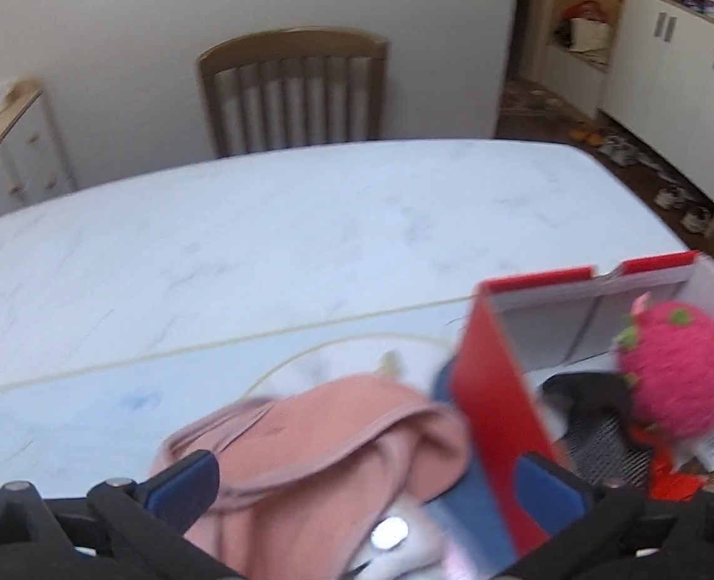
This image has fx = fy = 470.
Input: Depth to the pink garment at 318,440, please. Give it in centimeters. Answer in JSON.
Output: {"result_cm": 25.1}
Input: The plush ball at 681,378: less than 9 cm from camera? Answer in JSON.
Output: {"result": false}
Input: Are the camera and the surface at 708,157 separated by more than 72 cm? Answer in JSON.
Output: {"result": true}
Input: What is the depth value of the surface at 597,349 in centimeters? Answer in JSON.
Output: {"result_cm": 32.9}
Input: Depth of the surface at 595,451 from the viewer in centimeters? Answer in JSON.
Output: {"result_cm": 24.6}
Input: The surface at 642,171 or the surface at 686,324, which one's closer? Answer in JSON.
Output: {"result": "surface at 686,324"}
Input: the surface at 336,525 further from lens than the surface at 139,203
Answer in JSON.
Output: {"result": false}
